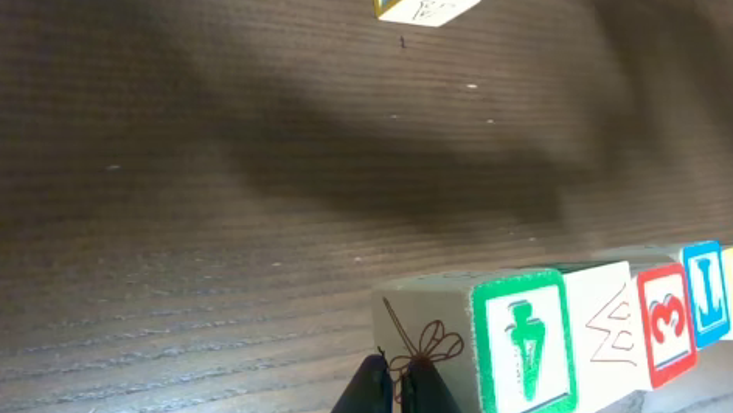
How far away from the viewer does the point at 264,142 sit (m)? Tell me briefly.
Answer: The point at 264,142 sits 0.180 m from the camera.
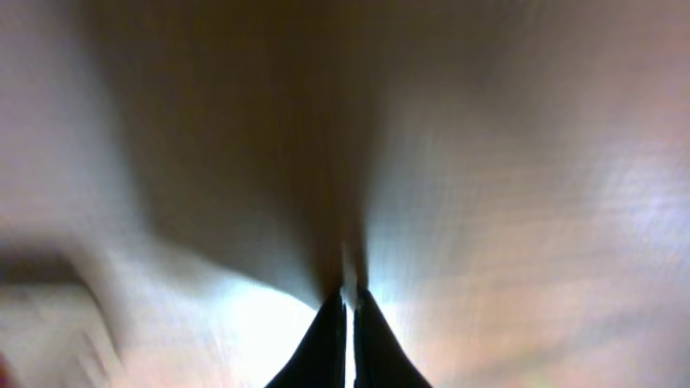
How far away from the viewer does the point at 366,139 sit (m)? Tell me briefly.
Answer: The point at 366,139 sits 0.072 m from the camera.
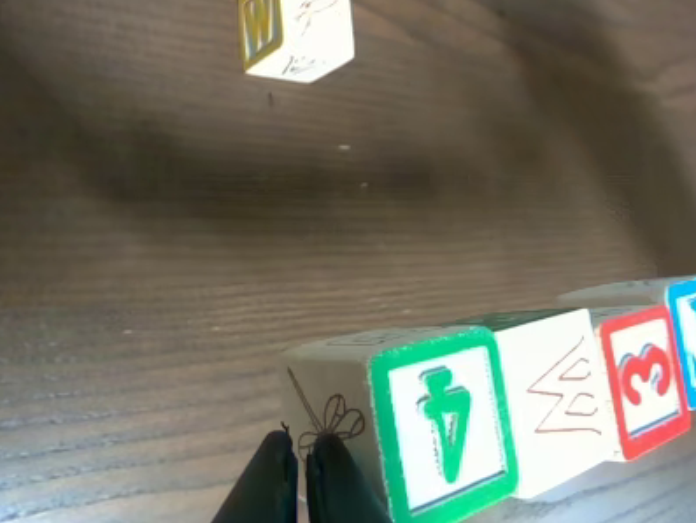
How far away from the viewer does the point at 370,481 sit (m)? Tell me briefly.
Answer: The point at 370,481 sits 0.087 m from the camera.
